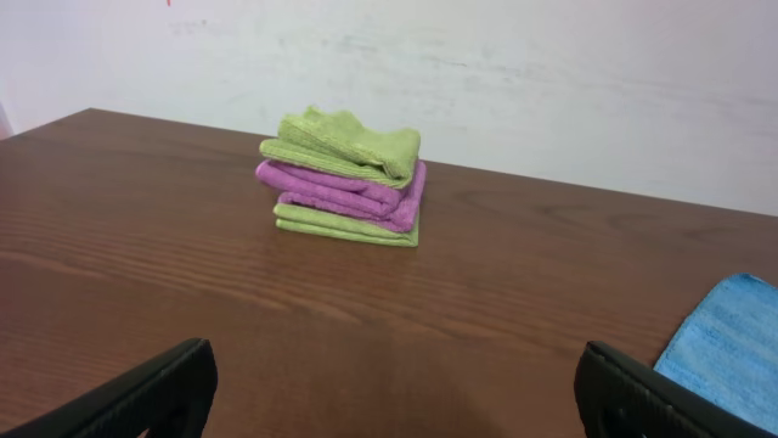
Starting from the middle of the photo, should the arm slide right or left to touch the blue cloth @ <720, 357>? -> right
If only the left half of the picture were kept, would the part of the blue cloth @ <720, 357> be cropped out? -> yes
